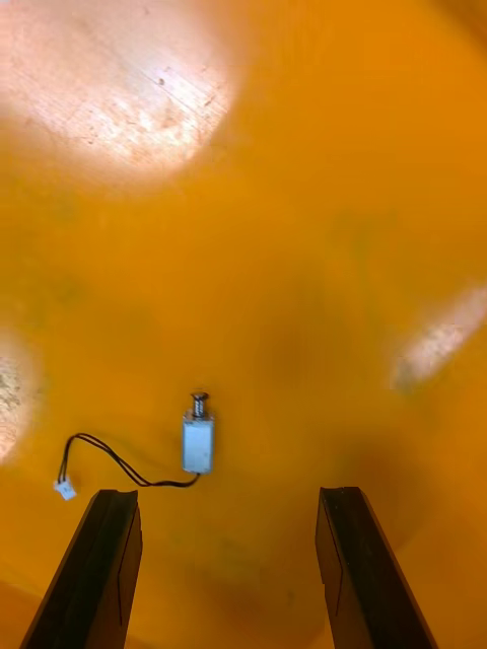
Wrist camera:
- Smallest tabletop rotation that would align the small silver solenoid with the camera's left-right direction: 88°
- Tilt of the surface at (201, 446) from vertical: 88°
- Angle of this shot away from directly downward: 18°
